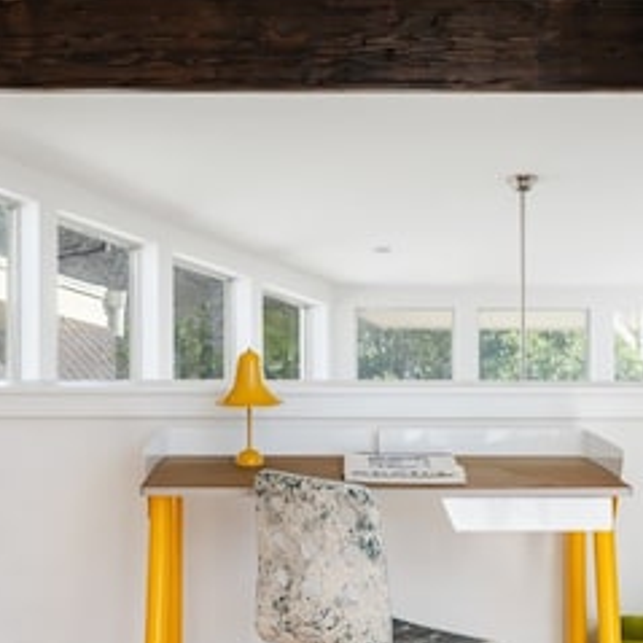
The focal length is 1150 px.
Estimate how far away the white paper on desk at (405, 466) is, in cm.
275.7
